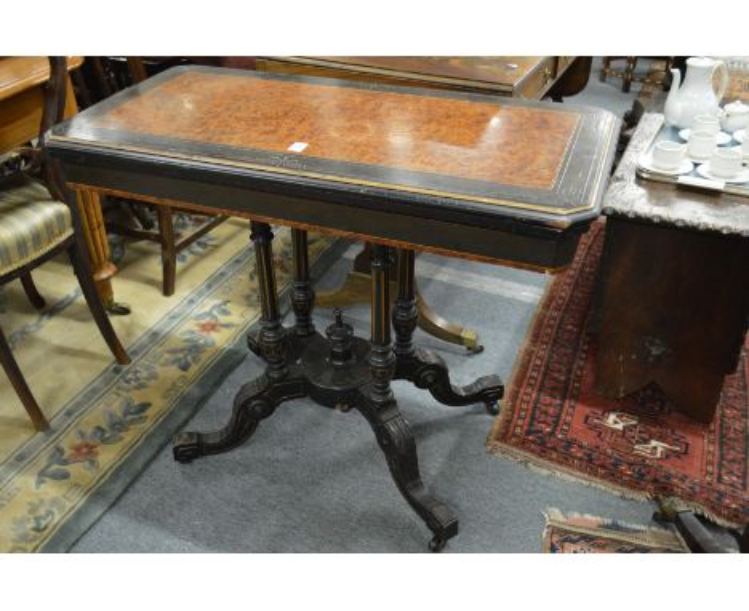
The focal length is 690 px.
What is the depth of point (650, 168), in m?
1.883
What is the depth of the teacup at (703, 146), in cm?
190.1
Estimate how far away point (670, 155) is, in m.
1.856
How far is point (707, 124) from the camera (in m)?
1.935
